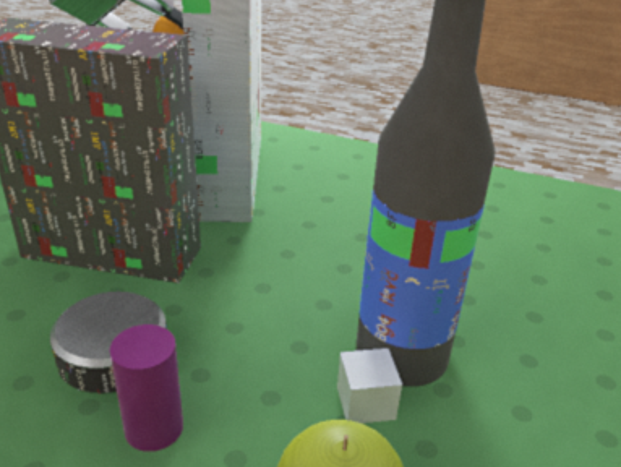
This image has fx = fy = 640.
Q1. I want the one farther from the camera, the surface at (581, 299) or the cylinder at (148, 386). Answer in JSON.
A1. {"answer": "surface at (581, 299)"}

Q2. Depth of the bottle at (430, 185) from the viewer, in cm? Round it. Answer in JSON.
A2. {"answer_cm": 40}

Q3. Guess how far the box at (93, 143) is from the lens. Give it in cm. Round it. Answer in JSON.
A3. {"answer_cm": 52}

Q4. Camera distance of the can at (94, 334), in cm? Round it. Answer in JSON.
A4. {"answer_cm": 47}

Q5. Between the can at (94, 334) and the box at (93, 143), how far is it, in cm? Round it. Answer in JSON.
A5. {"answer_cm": 16}

Q6. Which one is less deep in the scene, the surface at (247, 197) or the surface at (171, 347)? Answer in JSON.
A6. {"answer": "surface at (171, 347)"}

